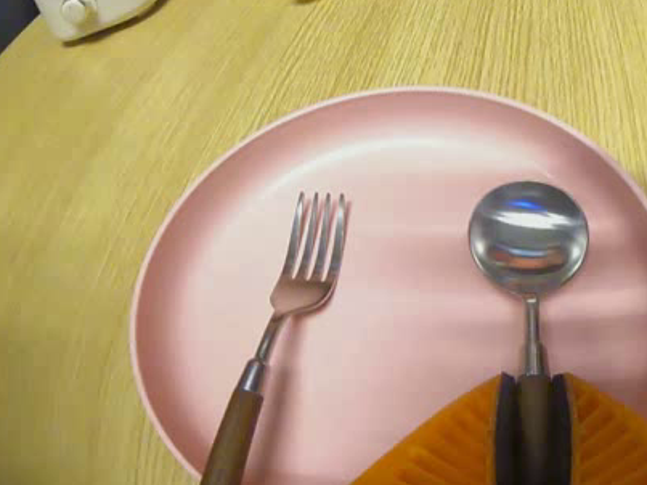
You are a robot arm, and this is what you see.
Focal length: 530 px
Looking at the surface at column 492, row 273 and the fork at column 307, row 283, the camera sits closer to the surface at column 492, row 273.
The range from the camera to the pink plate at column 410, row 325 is nineteen centimetres.
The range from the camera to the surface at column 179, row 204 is twenty-two centimetres.
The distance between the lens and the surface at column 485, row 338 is eighteen centimetres.
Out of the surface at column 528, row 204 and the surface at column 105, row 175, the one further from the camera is the surface at column 105, row 175.
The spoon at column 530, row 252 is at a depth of seventeen centimetres.
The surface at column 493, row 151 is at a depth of twenty-one centimetres.
